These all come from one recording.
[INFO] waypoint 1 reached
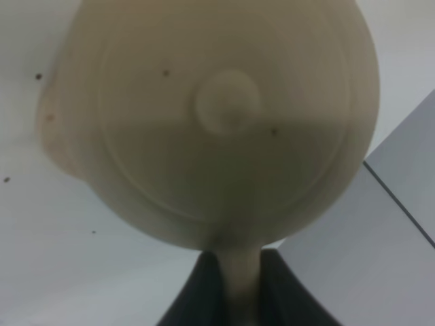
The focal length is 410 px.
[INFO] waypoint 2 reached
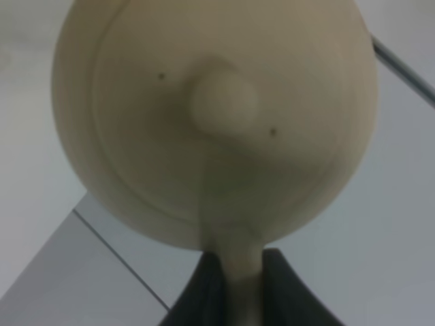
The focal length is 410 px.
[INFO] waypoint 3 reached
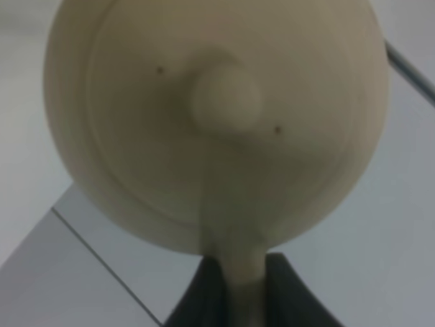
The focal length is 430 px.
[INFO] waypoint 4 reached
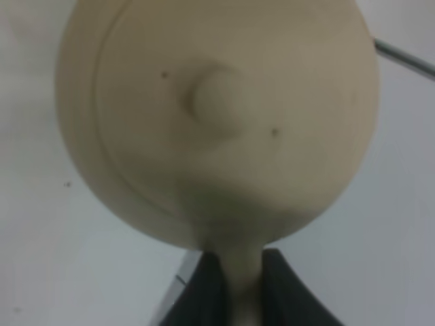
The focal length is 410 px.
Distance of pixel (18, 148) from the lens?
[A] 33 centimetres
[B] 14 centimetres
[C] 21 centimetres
C
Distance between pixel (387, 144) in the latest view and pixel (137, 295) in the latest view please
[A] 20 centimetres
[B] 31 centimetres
B
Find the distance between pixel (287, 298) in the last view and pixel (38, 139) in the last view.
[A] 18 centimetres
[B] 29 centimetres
A
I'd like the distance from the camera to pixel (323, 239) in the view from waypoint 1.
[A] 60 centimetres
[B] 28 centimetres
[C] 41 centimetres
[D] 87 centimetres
A
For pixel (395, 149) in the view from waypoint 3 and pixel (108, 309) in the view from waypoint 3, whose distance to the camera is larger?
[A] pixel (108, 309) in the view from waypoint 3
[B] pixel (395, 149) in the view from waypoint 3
A
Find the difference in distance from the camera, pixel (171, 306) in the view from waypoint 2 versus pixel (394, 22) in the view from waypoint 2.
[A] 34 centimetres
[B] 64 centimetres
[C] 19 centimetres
C
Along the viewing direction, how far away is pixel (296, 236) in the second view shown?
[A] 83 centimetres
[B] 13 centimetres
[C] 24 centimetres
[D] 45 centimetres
D
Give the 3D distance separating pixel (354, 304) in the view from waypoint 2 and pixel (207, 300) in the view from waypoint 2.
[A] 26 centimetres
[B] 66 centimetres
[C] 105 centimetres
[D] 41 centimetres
D
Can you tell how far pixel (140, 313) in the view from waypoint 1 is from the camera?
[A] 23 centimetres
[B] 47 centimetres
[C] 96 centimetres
B
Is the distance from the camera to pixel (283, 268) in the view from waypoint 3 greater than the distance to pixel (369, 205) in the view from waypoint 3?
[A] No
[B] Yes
A
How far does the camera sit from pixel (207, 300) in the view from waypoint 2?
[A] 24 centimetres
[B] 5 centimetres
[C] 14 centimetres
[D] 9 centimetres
D
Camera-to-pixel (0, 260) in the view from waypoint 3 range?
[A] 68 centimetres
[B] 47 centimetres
B
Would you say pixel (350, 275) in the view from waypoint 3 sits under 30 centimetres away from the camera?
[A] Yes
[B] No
B
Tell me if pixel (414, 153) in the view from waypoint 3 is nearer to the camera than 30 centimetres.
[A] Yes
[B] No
B
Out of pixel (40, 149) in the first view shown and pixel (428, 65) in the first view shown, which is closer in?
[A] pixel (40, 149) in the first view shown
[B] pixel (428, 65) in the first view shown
A
